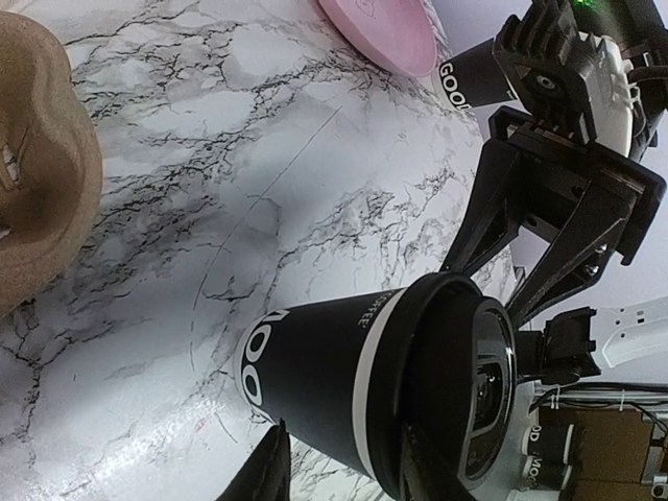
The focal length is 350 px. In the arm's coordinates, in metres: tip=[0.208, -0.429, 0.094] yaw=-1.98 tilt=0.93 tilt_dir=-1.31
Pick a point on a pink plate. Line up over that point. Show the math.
Pink plate: at (388, 30)
Going straight down, the gripper lands at: (343, 440)
Offset right in the picture ≈ 0.181 m
Offset up in the picture ≈ 0.312 m
Picture right, in the arm's axes = (cos(yaw), sin(yaw)) = (cos(-1.98), sin(-1.98)) = (-0.398, -0.917)
Picture up, in the arm's axes = (-sin(yaw), cos(yaw)) = (0.917, -0.398)
Move = offset right * picture right + offset up * picture up = 0.181 * (-0.398, -0.917) + 0.312 * (0.917, -0.398) = (0.214, -0.290) m
Target = tip + move = (0.208, -0.429) + (0.214, -0.290) = (0.422, -0.719) m
Length of the move = sqrt(0.214^2 + (-0.290)^2) = 0.360 m
Already lined up (within 0.02 m)? 0.360 >= 0.02, so no
